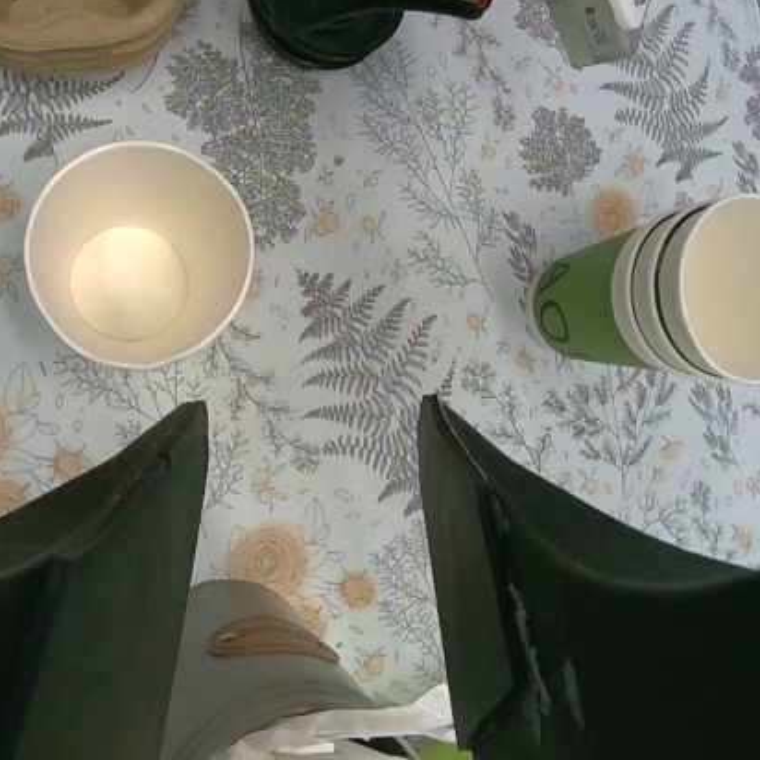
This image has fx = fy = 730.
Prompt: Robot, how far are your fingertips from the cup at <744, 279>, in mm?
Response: 273 millimeters

